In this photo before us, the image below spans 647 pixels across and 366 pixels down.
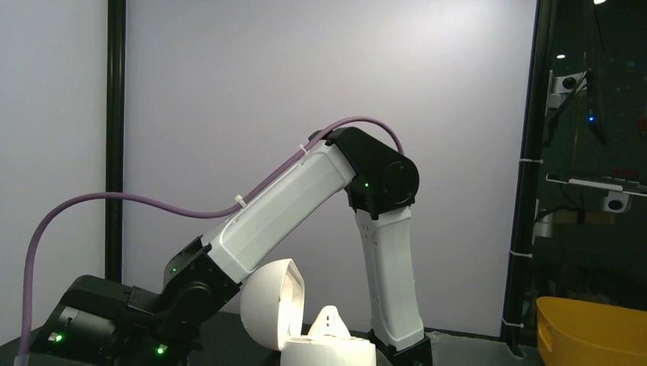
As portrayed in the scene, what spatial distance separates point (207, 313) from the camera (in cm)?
31.3

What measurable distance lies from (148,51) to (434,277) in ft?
2.99

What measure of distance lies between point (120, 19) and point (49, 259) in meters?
0.61

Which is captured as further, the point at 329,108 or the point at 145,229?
the point at 145,229

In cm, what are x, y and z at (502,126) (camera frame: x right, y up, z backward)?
(38.7, 13.1, -72.6)

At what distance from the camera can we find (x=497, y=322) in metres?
0.76

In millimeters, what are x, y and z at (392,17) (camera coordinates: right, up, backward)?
(150, 381, -746)

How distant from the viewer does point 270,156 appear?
81.7 centimetres

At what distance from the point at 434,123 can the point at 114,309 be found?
677mm

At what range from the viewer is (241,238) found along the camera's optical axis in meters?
0.34

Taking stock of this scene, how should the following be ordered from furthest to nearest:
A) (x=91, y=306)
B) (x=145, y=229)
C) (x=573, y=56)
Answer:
(x=145, y=229)
(x=573, y=56)
(x=91, y=306)

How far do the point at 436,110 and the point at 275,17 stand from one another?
440 mm

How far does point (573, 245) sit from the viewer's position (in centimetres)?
71.7

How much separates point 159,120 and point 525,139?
0.88 m

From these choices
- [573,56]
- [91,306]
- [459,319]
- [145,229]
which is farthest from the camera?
[145,229]

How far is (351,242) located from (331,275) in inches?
3.79

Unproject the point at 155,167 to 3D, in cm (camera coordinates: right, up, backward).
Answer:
(-45.1, 4.8, -87.0)

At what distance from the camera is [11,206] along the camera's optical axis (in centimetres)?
64.4

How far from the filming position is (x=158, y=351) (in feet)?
1.02

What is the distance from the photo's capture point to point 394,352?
436mm

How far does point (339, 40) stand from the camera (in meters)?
0.77

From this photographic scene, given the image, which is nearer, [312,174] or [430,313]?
[312,174]
